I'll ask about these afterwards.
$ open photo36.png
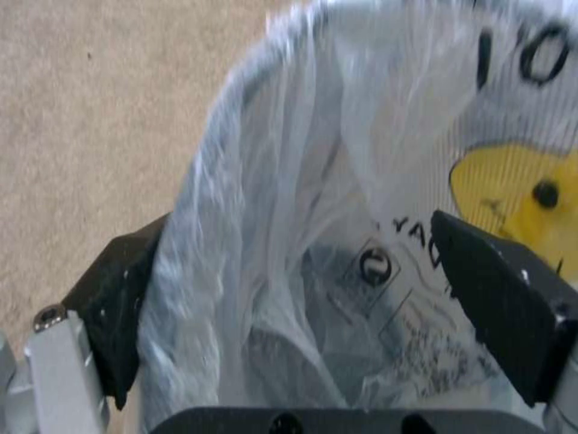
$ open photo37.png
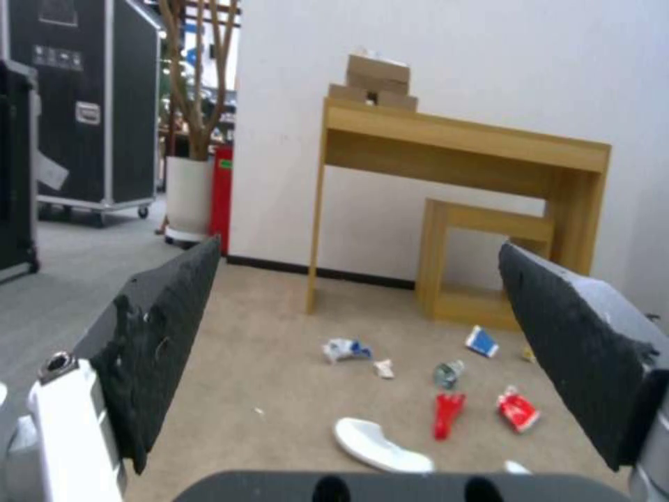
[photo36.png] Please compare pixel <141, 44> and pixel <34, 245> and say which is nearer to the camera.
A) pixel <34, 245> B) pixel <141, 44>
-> A
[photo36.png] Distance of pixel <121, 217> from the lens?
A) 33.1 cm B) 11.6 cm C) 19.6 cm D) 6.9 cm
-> A
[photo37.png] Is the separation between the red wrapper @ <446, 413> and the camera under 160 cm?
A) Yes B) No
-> A
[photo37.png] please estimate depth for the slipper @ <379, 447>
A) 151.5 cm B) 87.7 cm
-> B
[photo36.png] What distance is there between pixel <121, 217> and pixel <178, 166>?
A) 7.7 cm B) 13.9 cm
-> A
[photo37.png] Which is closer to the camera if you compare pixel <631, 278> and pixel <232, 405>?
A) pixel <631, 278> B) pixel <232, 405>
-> B
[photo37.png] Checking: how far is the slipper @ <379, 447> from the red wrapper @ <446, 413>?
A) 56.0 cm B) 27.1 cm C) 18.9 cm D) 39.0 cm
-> B
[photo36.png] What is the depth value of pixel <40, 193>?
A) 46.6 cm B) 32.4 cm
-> B
